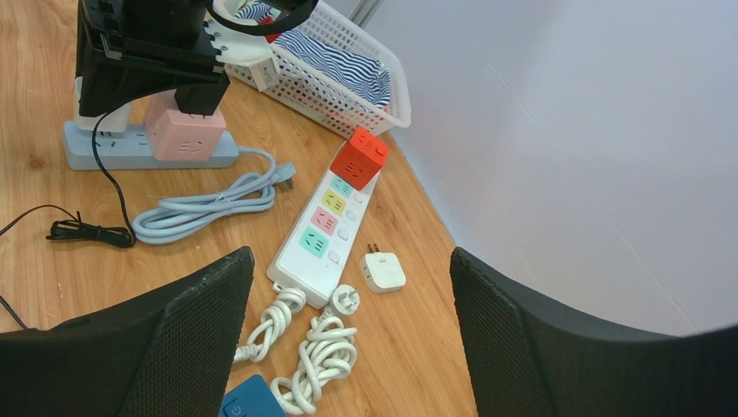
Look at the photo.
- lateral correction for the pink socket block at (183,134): Left by 18.0 cm.
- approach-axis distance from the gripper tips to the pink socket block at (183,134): 21.9 cm.
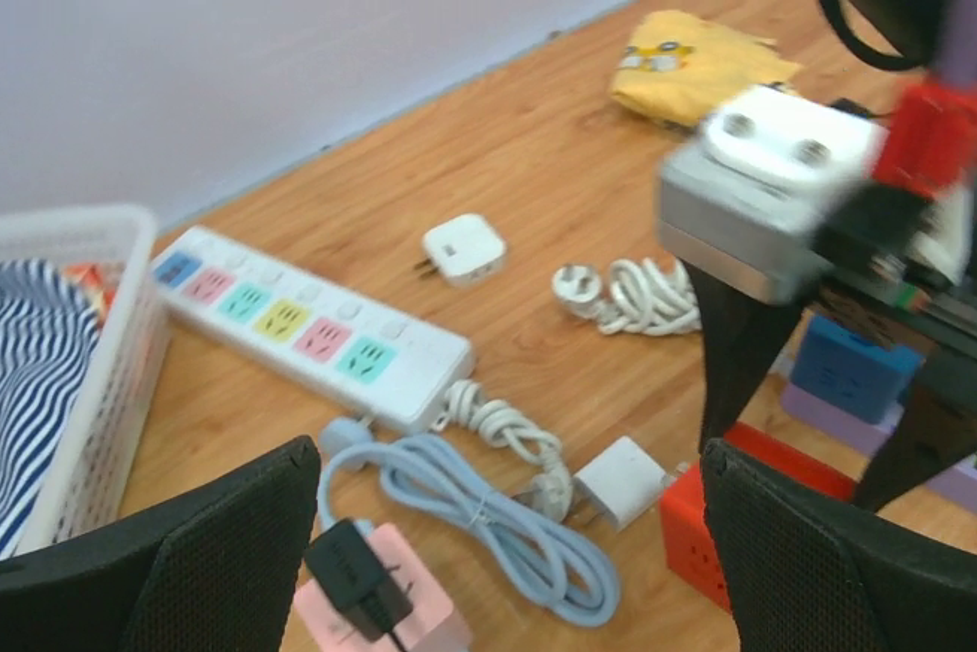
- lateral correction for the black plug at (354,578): Left by 6.2 cm.
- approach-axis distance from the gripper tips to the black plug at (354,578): 1.8 cm.
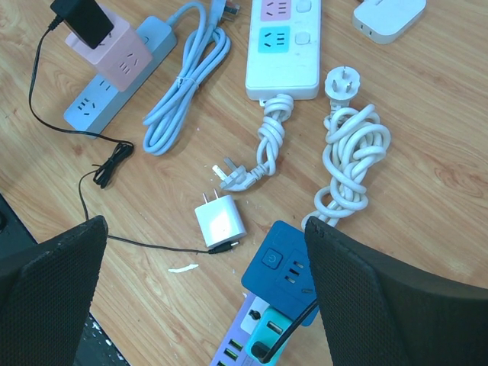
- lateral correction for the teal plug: Right by 4.9 cm.
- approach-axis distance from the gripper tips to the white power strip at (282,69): 24.1 cm.
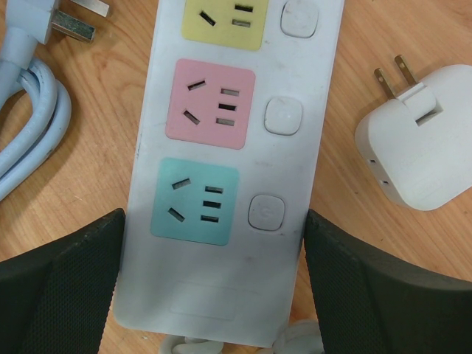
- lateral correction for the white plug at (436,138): Right by 10.7 cm.
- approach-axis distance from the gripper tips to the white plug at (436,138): 3.0 cm.
